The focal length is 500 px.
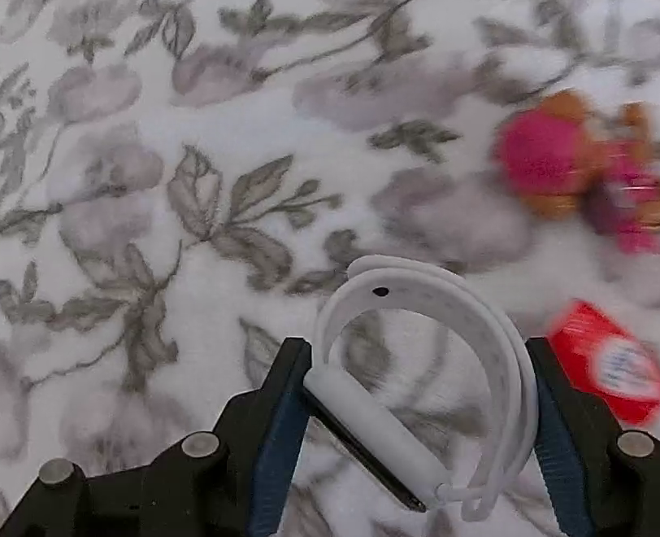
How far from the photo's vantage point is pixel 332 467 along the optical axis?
170 mm

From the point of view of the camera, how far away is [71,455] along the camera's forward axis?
185mm

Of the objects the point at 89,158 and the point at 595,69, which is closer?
the point at 595,69

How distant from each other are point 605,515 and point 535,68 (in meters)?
0.19

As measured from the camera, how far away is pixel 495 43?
0.695 ft

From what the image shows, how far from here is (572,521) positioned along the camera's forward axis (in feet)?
0.23

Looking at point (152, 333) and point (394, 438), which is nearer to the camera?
point (394, 438)

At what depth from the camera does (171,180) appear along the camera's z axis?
0.697 ft

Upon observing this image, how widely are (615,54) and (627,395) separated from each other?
0.17 m

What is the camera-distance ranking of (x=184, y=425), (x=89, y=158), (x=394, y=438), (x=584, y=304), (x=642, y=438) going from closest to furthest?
1. (x=642, y=438)
2. (x=394, y=438)
3. (x=584, y=304)
4. (x=184, y=425)
5. (x=89, y=158)

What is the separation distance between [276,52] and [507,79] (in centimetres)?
11.3

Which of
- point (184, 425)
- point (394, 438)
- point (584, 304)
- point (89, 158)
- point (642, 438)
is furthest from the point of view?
point (89, 158)

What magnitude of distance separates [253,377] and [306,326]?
0.03m

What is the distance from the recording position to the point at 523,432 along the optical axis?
0.10m

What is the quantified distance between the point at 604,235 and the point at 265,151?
146 mm

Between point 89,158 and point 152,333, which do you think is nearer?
point 152,333

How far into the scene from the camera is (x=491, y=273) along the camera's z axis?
0.596 feet

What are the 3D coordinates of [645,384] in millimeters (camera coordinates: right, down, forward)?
(105, 42, 142)

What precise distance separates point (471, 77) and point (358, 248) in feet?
0.29

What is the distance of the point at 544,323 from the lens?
0.17 m

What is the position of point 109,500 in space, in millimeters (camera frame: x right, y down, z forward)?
(-39, 40, 74)

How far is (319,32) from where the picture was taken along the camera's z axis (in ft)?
0.76

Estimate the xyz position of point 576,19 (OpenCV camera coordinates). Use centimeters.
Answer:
(12.3, -12.7, 20.9)
